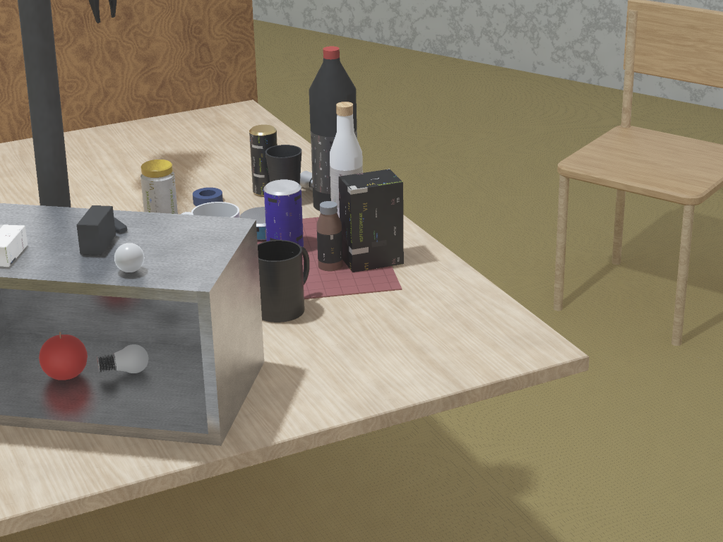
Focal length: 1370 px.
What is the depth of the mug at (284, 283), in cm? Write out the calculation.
Physical span ≈ 13.4 cm
Edge pixels: (282, 240), (287, 320)
Apparent span = √((287 - 282)² + (320 - 240)²) = 80 px
Depth = focal length · physical span / apparent span = 1370 · 13.4 / 80 = 229.5 cm
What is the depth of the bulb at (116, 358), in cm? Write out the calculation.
Physical span ≈ 7.6 cm
Edge pixels: (96, 358), (147, 358)
Apparent span = 147 - 96 = 51 px
Depth = focal length · physical span / apparent span = 1370 · 7.6 / 51 = 204.2 cm
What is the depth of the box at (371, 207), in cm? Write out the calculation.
Physical span ≈ 16.8 cm
Edge pixels: (369, 172), (375, 268)
Apparent span = √((375 - 369)² + (268 - 172)²) = 96 px
Depth = focal length · physical span / apparent span = 1370 · 16.8 / 96 = 239.8 cm
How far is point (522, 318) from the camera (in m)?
2.21
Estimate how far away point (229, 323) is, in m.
1.90
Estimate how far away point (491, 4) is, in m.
6.11
